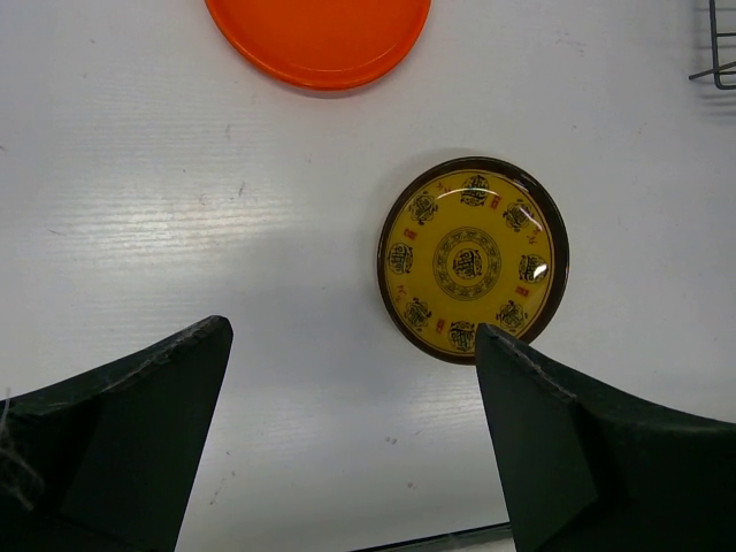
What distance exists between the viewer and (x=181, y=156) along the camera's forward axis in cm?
29.1

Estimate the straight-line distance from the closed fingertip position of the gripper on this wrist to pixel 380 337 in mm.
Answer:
184

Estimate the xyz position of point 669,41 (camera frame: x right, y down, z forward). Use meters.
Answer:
(0.248, -0.196, 0.368)

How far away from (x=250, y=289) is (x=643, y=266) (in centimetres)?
32.1

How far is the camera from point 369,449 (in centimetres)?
33.6

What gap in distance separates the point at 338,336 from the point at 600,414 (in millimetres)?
258

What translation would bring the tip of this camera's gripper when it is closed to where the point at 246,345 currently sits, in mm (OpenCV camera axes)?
(-77, 28, 160)

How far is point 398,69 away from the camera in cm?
31.9

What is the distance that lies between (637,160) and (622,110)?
0.138 feet

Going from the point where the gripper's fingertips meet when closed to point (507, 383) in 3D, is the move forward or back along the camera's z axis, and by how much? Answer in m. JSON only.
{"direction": "back", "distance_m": 0.036}

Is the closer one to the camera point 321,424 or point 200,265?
point 200,265

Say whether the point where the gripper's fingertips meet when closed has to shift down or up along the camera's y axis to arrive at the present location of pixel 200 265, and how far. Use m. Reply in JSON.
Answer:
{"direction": "up", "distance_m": 0.027}

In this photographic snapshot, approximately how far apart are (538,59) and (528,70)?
0.013m

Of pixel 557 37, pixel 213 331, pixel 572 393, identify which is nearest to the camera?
pixel 572 393

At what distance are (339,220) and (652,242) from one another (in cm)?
26.8

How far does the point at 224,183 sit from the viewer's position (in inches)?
11.75

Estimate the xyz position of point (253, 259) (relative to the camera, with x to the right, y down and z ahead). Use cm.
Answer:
(-7.8, -1.4, 30.6)

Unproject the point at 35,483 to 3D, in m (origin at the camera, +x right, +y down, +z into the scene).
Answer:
(-0.049, 0.030, 0.065)

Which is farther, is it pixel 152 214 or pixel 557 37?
pixel 557 37

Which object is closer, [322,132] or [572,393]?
[572,393]

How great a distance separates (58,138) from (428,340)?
0.898 feet

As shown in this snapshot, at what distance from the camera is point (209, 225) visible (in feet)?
0.979

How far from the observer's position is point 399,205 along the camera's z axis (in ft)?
1.019

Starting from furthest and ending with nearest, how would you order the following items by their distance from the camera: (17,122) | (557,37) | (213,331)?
(557,37) → (17,122) → (213,331)

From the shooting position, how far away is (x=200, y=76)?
290 mm

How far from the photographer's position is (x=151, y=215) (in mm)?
290

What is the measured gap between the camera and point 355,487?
33.6cm
